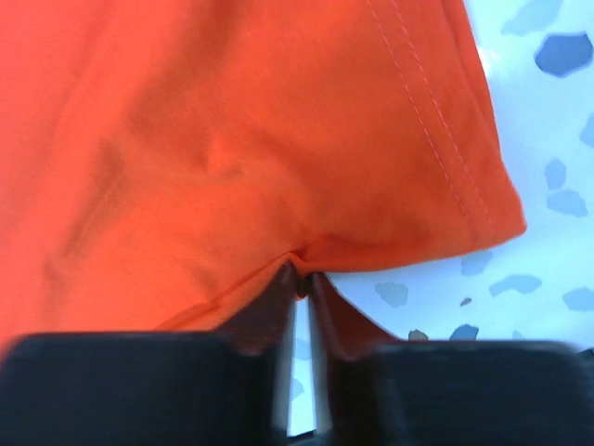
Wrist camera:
farther target (point [292, 408], point [575, 134]) = point [292, 408]
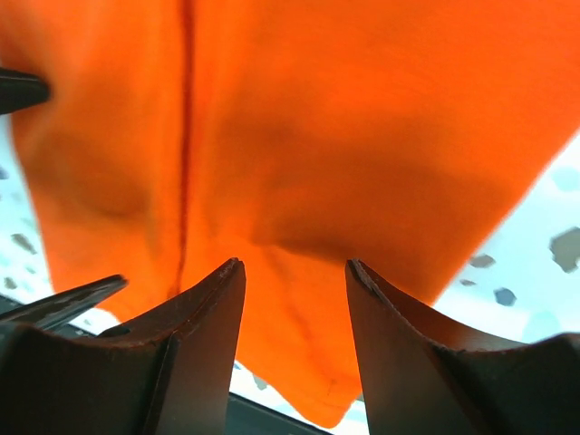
farther target (point [23, 248], point [62, 247]) = point [23, 248]
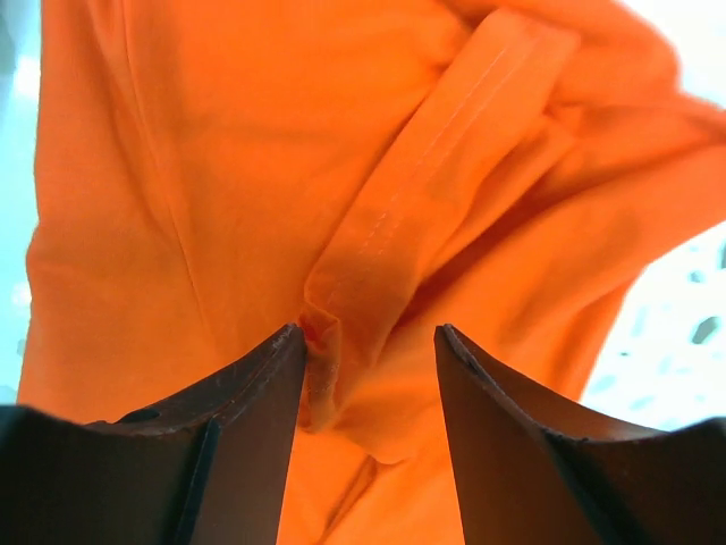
farther target (point [218, 447], point [596, 109]) = point [596, 109]
